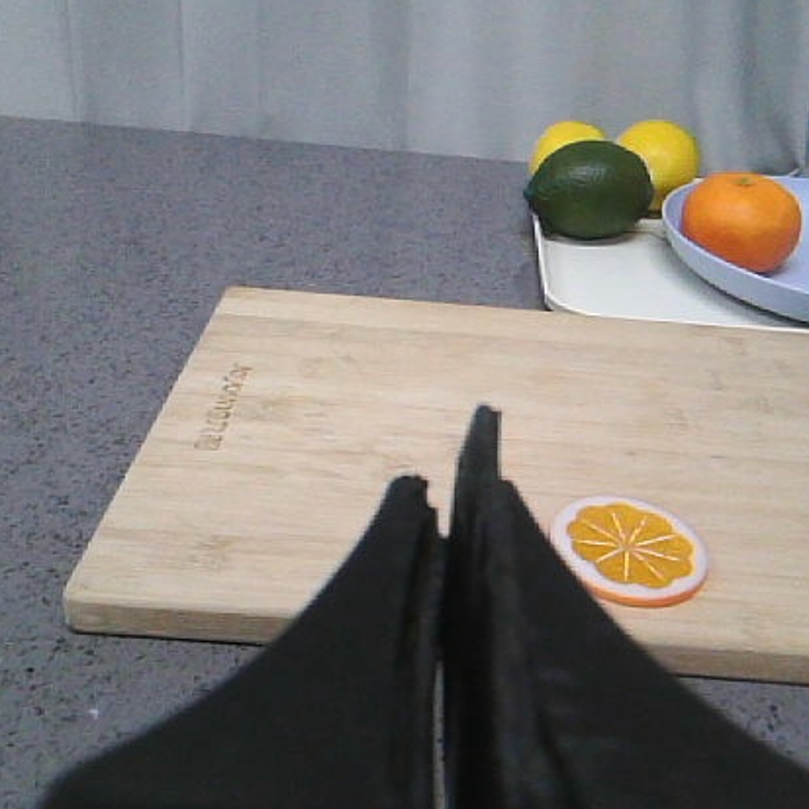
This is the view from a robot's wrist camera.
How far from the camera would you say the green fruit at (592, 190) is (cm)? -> 63.9 cm
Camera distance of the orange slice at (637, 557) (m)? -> 0.353 m
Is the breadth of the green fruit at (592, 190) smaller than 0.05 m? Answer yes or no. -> no
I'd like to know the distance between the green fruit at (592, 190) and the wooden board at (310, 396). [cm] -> 28.3 cm
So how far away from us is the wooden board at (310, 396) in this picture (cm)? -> 43.8 cm
